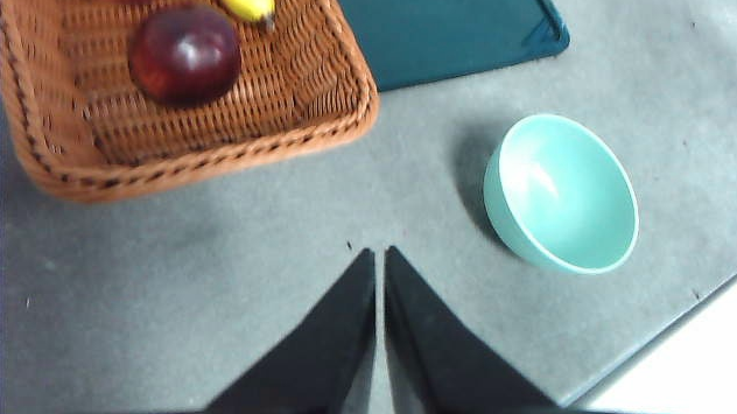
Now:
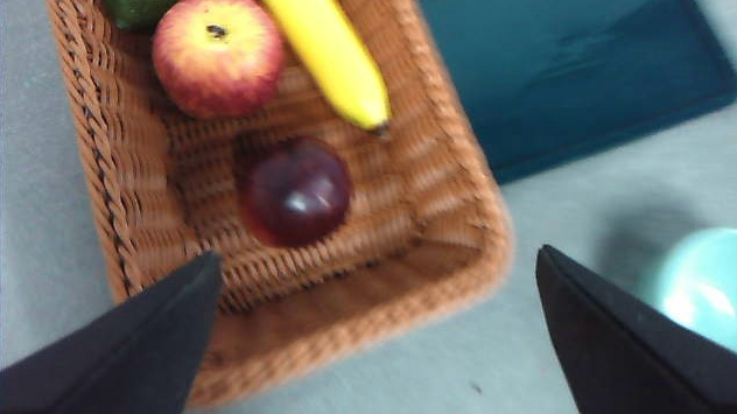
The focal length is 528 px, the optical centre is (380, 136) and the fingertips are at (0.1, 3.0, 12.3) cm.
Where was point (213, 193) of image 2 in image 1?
[105, 65]
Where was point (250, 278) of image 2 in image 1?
[139, 138]
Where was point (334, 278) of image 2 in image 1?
[222, 143]
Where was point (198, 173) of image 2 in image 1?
[91, 47]
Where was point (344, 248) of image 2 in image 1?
[233, 122]
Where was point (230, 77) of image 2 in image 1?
out of view
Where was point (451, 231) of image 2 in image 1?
[328, 102]
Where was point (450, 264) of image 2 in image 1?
[326, 120]
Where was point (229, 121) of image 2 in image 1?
[123, 8]
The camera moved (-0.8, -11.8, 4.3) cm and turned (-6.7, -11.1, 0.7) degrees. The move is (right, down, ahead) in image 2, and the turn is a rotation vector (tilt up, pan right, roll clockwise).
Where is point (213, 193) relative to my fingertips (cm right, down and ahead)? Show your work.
Same point in image 1: (105, 65)
Lens distortion: small
With the camera's turn undone = (105, 65) rotated by (6.7, 11.1, -0.7) degrees = (219, 11)
Shift in y = 11 - 193 = -182 px
Pixels from centre = 11 - 136 = -125 px
Depth = (focal length * move down - pixels from centre * move ahead) / shift = (528 * (-11.8) - (-125) * 4.3) / (-182) = (-6230.4 - (-537.5)) / (-182) = -5692.9 / (-182) = 31.3 cm
Right of the camera = (x - centre x) * depth / focal length = (213 - 380) * 31.3 / 528 = -9.9 cm
Down from the camera = (y - centre y) * depth / focal length = (193 - 136) * 31.3 / 528 = 3.4 cm
From the fingertips = (right, down, depth) - fingertips = (-9.9, 3.4, 31.3) - (0.1, 3.0, 12.3) = (-10.0, 0.4, 19.0) cm
Between the fingers? no
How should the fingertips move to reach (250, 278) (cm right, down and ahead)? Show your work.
Same point in image 1: (139, 138)
Lens distortion: small
With the camera's turn undone = (139, 138) rotated by (6.7, 11.1, -0.7) degrees = (253, 80)
Shift in y = 80 - 278 = -198 px
Pixels from centre = 80 - 136 = -56 px
Depth = (focal length * move down - pixels from centre * move ahead) / shift = (528 * (-11.8) - (-56) * 4.3) / (-198) = (-6230.4 - (-240.8)) / (-198) = -5989.6 / (-198) = 30.3 cm
Right of the camera = (x - centre x) * depth / focal length = (250 - 380) * 30.3 / 528 = -7.5 cm
Down from the camera = (y - centre y) * depth / focal length = (278 - 136) * 30.3 / 528 = 8.1 cm
From the fingertips = (right, down, depth) - fingertips = (-7.5, 8.1, 30.3) - (0.1, 3.0, 12.3) = (-7.6, 5.1, 18.0) cm
Between the fingers? no
